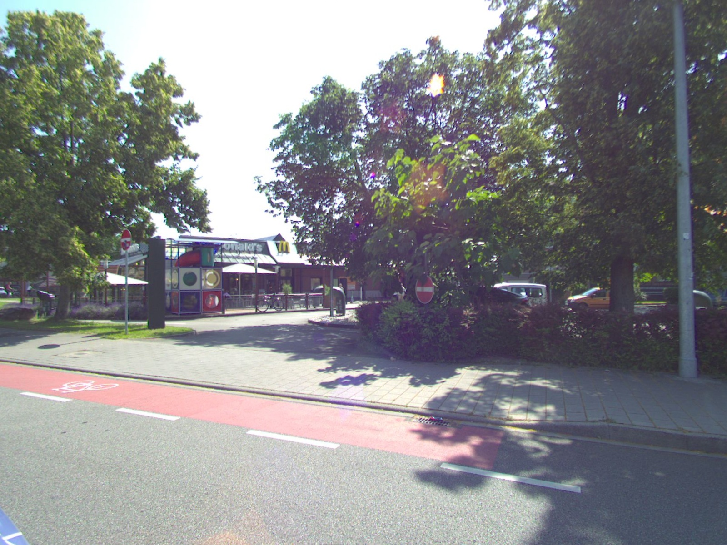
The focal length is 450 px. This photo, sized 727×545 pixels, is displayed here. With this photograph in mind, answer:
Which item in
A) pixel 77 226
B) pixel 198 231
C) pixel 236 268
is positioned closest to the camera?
pixel 77 226

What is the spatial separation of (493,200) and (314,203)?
8.61 meters

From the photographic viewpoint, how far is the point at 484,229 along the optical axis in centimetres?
1293

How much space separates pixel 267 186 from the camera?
1714 cm

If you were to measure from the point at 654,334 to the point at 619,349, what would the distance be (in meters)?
0.52

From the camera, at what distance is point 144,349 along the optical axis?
398 inches

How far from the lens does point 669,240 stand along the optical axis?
819 centimetres

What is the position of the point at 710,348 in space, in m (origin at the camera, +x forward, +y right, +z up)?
(6.95, 5.03, -1.08)

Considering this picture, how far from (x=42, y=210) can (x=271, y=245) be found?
88.1ft

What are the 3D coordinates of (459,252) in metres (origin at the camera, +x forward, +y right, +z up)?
(9.31, 1.93, 0.40)

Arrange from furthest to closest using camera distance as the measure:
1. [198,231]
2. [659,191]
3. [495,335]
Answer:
[198,231] > [495,335] > [659,191]

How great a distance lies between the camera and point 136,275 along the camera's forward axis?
37474mm

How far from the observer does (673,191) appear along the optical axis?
23.9 feet

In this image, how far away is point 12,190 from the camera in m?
12.1

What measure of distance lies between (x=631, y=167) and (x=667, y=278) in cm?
354

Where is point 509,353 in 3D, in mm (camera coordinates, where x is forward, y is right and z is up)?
(8660, 2710, -1460)

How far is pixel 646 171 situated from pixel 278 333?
11.5m

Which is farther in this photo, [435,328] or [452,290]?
[452,290]

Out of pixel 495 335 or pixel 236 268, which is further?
pixel 236 268

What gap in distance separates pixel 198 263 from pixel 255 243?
45.2 ft

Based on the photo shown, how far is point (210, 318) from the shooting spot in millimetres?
23559

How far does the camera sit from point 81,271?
12921mm

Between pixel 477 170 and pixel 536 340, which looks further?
pixel 477 170
